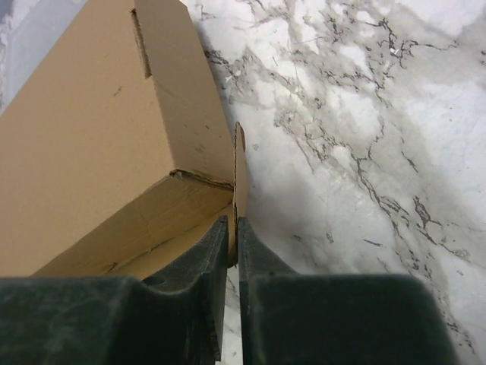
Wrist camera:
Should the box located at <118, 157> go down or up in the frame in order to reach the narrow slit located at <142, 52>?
up
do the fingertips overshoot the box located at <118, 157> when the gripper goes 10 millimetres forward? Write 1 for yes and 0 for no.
0
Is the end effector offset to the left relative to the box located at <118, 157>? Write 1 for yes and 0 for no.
0
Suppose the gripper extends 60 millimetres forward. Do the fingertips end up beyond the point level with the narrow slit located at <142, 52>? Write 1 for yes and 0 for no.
0
